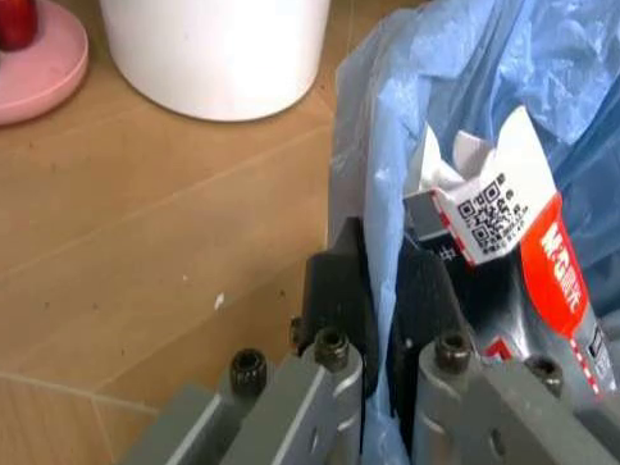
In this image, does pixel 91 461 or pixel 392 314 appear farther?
pixel 91 461

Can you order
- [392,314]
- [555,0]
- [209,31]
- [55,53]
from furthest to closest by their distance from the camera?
[55,53] > [209,31] > [555,0] > [392,314]

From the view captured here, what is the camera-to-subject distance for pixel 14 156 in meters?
0.52

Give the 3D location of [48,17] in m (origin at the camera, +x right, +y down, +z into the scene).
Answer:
(-0.385, -0.238, 0.636)

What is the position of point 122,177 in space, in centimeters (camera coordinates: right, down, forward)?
(-23.4, -5.1, 53.5)

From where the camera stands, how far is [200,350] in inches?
17.15

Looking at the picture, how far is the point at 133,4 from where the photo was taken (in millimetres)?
536

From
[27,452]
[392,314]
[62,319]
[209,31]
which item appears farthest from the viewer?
[209,31]

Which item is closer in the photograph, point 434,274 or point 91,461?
point 434,274

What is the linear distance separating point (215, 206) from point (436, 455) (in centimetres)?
47.2

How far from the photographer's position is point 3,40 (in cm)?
59.2

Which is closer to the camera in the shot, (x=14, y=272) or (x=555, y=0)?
(x=555, y=0)

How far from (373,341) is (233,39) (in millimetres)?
496

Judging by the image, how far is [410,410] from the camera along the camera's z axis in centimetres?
10.0

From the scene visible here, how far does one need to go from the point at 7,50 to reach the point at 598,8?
27.86 inches

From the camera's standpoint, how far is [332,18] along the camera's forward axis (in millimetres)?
824

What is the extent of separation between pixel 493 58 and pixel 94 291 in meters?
0.43

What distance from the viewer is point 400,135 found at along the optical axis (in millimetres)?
112

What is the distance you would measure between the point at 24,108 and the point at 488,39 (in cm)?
57.7

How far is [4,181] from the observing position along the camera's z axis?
19.83 inches

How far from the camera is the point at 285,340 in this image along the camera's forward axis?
456 millimetres

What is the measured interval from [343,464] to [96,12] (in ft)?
2.52

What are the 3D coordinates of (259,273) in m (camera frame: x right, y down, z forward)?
(-0.058, 0.037, 0.495)
